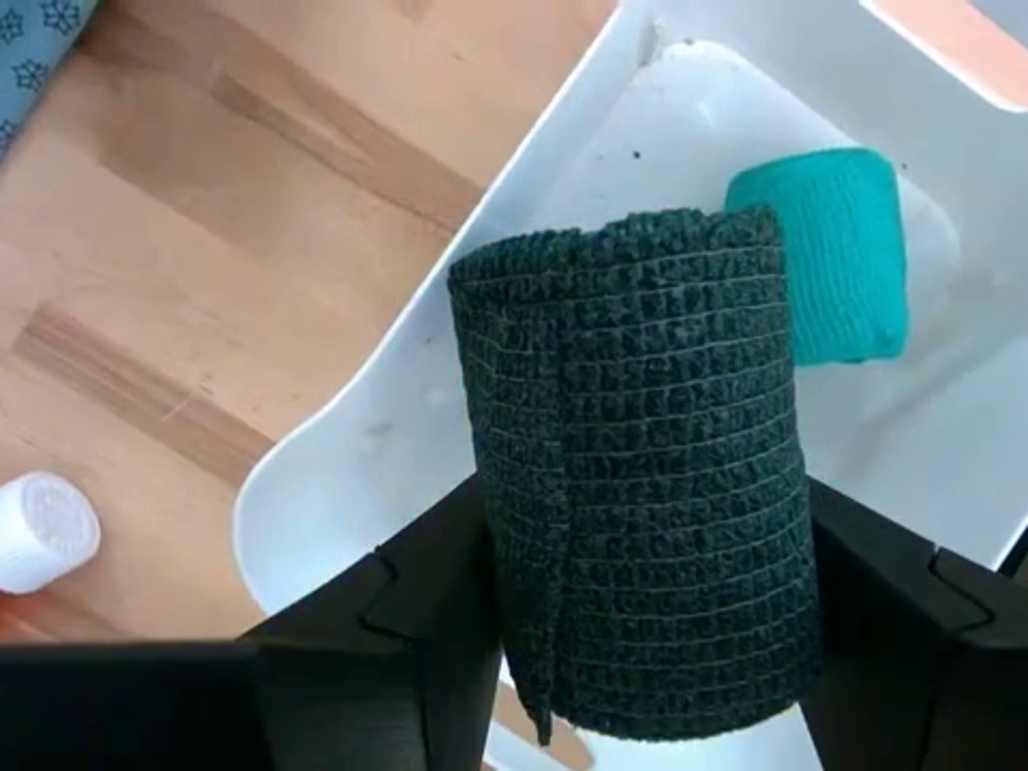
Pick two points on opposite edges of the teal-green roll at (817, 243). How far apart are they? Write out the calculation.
Actual span ≈ 5.3 cm
Endpoints: (806, 153), (832, 363)
Apparent span = √((832 - 806)² + (363 - 153)²) = 212 px
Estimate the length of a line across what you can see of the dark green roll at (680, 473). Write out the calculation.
Actual span ≈ 3.6 cm
Endpoints: (486, 499), (801, 458)
Apparent span = √((801 - 486)² + (499 - 458)²) = 318 px
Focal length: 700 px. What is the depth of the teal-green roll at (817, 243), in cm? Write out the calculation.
Depth = focal length × actual span / apparent span = 700 × 5.3 / 212 = 17.5 cm
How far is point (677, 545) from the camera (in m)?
0.07
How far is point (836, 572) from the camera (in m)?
0.08
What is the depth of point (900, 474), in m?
0.20
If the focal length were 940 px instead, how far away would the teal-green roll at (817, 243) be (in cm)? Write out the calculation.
Depth = focal length × actual span / apparent span = 940 × 5.3 / 212 = 23.5 cm
